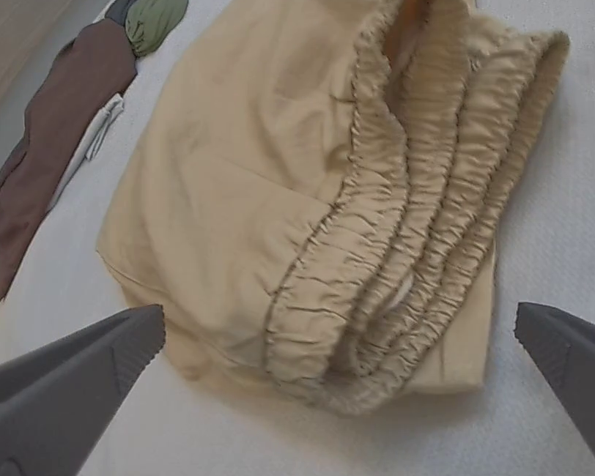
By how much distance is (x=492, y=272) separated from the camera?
4.67 inches

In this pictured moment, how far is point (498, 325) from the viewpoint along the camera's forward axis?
0.379ft

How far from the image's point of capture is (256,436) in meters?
0.160

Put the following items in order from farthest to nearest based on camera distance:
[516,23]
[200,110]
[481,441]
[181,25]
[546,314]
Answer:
1. [181,25]
2. [200,110]
3. [516,23]
4. [481,441]
5. [546,314]

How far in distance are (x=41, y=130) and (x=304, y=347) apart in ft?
1.764

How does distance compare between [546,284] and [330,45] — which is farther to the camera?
[330,45]

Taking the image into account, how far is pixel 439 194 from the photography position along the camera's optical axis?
0.119 meters

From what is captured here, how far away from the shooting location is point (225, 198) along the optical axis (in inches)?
6.11

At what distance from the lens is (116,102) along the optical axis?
42.4 cm

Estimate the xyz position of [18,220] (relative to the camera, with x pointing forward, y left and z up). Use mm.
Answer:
(461, 374, 1)

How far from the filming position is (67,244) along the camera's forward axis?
1.202 feet

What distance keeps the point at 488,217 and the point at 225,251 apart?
0.092 m

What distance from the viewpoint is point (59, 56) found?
552mm

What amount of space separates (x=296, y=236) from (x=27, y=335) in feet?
1.204

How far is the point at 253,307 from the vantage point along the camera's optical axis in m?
0.119

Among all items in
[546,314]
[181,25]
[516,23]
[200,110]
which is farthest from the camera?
[181,25]

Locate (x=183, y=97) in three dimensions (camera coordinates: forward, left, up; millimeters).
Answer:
(206, 67, 77)

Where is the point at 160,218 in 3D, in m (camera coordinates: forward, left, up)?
(0.162, 0.059, 0.007)

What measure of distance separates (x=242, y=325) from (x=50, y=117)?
513 millimetres

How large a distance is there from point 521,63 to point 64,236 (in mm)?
429

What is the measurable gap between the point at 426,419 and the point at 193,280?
0.092 m

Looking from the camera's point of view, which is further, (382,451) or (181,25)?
(181,25)

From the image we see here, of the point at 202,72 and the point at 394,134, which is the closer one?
the point at 394,134
